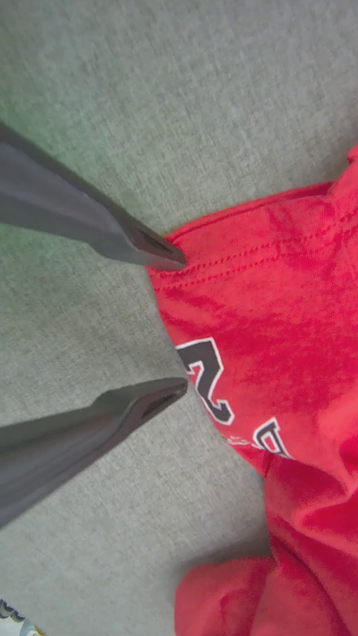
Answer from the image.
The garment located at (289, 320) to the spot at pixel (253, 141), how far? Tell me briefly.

Roughly 7 cm in a straight line.

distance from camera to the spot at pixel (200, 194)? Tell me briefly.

I'd estimate 10 cm.

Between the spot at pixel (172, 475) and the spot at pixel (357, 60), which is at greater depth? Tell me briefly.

The spot at pixel (172, 475) lies farther out.

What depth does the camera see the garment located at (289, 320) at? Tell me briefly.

Depth: 11 cm.

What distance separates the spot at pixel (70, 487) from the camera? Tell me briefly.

Roughly 13 cm.

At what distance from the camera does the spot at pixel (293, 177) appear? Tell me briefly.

10 cm.

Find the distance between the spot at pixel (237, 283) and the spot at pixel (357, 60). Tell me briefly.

Around 10 cm.

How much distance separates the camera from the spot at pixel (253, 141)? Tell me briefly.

I'd estimate 10 cm.

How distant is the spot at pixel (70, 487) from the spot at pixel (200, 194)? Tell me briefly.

14 cm or so.

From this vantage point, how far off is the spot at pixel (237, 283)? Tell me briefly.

The spot at pixel (237, 283) sits about 11 cm away.

